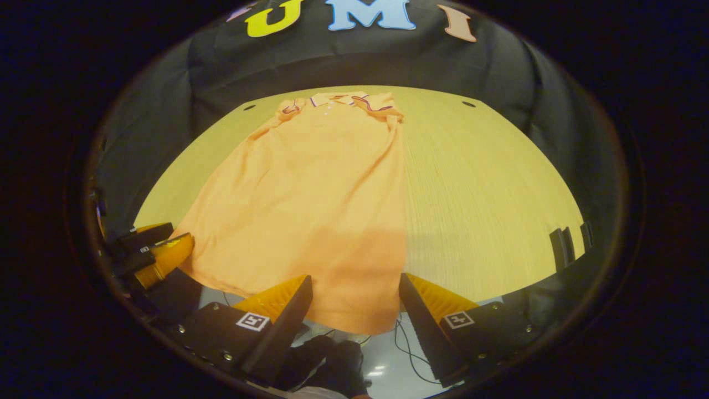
Which is at a greater distance from the camera, pixel (274, 267) or the wooden table at pixel (487, 194)? wooden table at pixel (487, 194)
Give an estimate of the distance between the orange polo shirt at pixel (321, 194) and pixel (267, 124). Measure in mm. Just the number. 278
The wooden table at pixel (487, 194) and pixel (237, 93): distance in mm? Just the number. 1018
Camera distance of the orange polo shirt at pixel (321, 194) in mm? Just the number. 204
Depth of pixel (276, 239) from the viewer in mm? Just the number. 168
Tell me the distance between the camera and pixel (207, 223). Measure in mm. Just the number. 181
Which object lies further away from the lens, pixel (267, 124) or pixel (237, 93)? pixel (237, 93)
